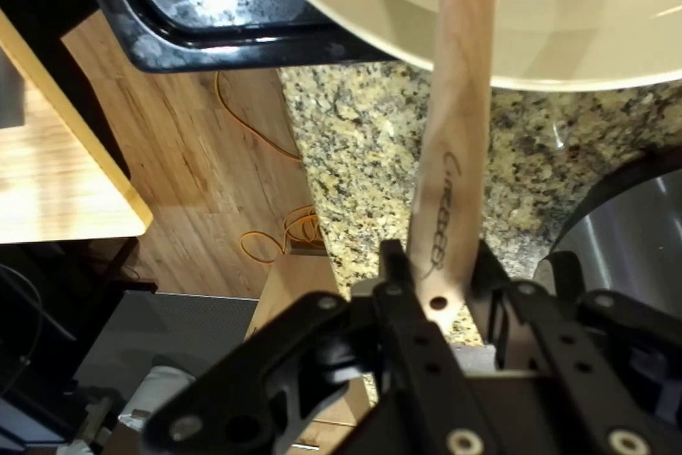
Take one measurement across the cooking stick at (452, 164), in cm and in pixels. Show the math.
Actual size ≈ 2.0 cm
Opposite edges: (420, 160), (484, 169)
Size in the image = sqrt((484 - 420)^2 + (169 - 160)^2) = 65 px
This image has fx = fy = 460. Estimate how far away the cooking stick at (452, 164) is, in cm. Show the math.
Distance = focal length * actual size / size in the image = 460 * 2.0 / 65 = 14.2 cm
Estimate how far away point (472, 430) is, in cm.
7.2
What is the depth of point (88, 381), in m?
3.604
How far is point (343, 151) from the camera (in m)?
0.382
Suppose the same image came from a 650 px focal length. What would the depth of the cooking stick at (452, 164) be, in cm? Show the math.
Distance = focal length * actual size / size in the image = 650 * 2.0 / 65 = 20.0 cm
